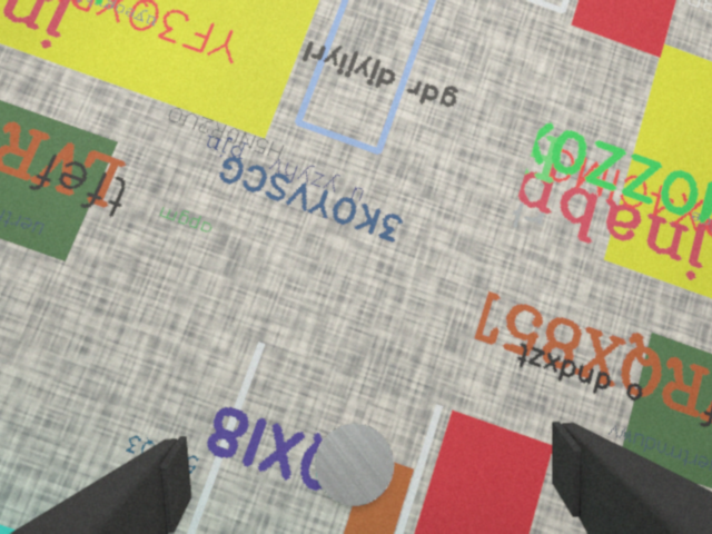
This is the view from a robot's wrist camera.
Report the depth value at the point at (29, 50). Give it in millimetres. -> 221 mm
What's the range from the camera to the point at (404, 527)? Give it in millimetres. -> 204 mm
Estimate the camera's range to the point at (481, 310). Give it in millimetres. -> 218 mm
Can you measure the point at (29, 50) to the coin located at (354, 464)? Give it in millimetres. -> 178 mm
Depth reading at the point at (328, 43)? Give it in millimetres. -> 230 mm
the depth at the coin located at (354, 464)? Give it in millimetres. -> 204 mm
